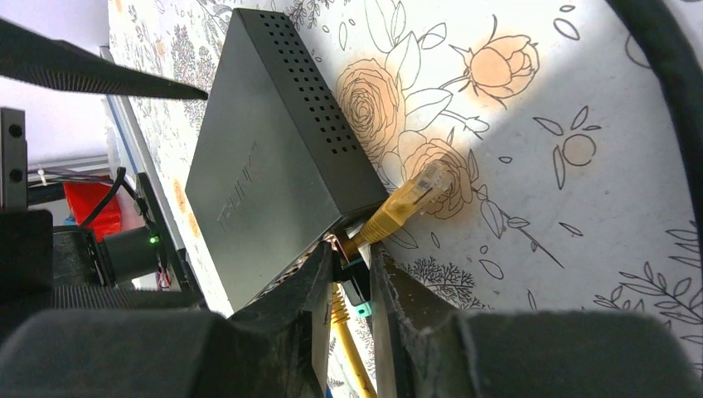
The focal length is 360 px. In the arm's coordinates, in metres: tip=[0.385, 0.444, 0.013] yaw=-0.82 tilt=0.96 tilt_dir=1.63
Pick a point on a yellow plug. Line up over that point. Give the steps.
Yellow plug: at (420, 191)
Going straight down, the gripper lands at: (352, 247)
Gap right in the image ≈ 0.036 m
Gap up in the image ≈ 0.033 m
Image right, in the arm's axes = (cos(yaw), sin(yaw)) = (cos(-0.82), sin(-0.82)) = (0.682, -0.731)
Image up, in the arm's axes = (-sin(yaw), cos(yaw)) = (0.731, 0.682)
Move = gap right * image right + gap up * image up = 0.036 * (0.682, -0.731) + 0.033 * (0.731, 0.682) = (0.049, -0.004) m
New position = tip + move = (0.385, 0.444) + (0.049, -0.004) = (0.434, 0.440) m
Distance to move = sqrt(0.049^2 + (-0.004)^2) = 0.049 m
Lined up before moving (within 0.02 m)? 0.049 >= 0.02, so no
